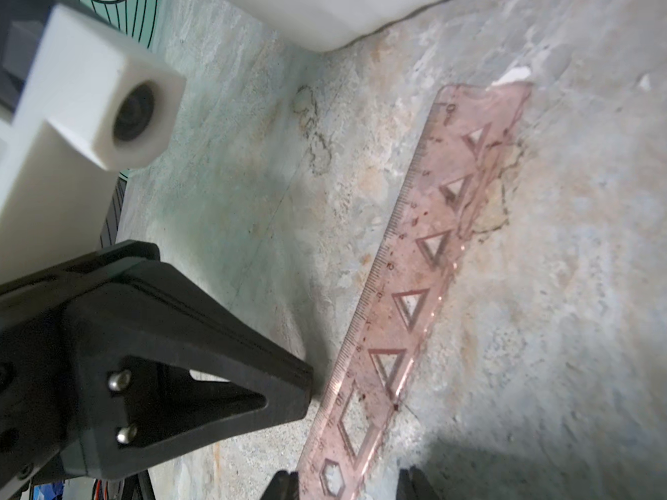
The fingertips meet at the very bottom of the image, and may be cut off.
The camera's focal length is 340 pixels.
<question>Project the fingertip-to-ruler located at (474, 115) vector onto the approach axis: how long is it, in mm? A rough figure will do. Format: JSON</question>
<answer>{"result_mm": 44}</answer>
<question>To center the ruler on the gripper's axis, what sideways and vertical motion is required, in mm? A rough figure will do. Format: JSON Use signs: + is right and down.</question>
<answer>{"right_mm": 37, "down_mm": -87}</answer>
